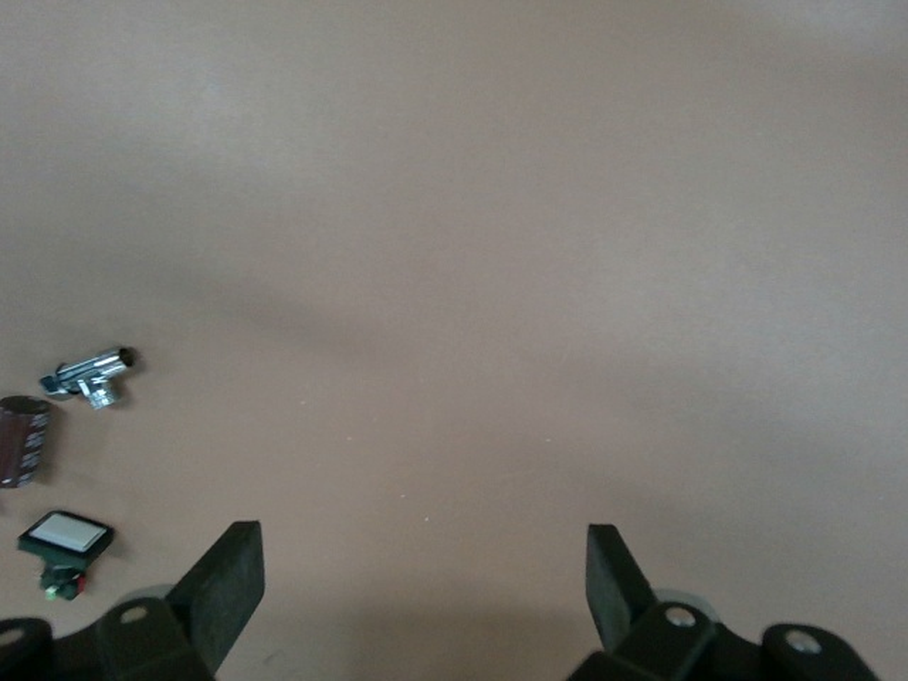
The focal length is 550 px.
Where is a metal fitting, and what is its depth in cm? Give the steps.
Pixel: (87, 376)
Edges: (85, 360), (100, 407)
Apparent size = √((100 − 85)² + (407 − 360)²) = 49 px
Physical size ≈ 3.5 cm
Distance = focal length × physical size / apparent size = 550 × 3.5 / 49 = 39.3 cm
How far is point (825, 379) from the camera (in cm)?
39.4
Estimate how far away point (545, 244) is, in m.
0.38
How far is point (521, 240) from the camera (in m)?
0.38
